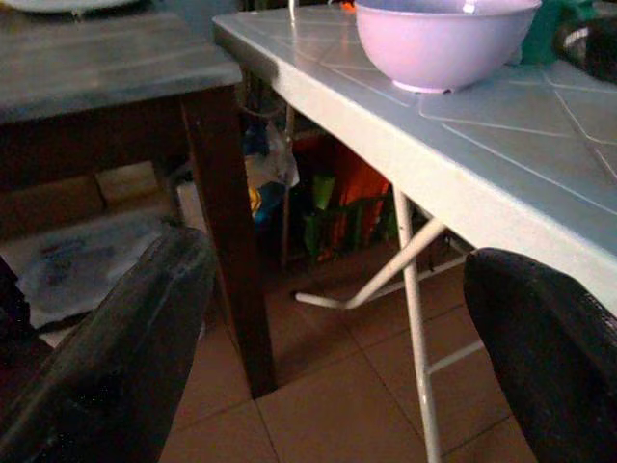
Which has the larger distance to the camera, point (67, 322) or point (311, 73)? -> point (67, 322)
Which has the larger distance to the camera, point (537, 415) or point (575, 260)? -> point (575, 260)
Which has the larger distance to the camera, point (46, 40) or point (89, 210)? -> point (89, 210)
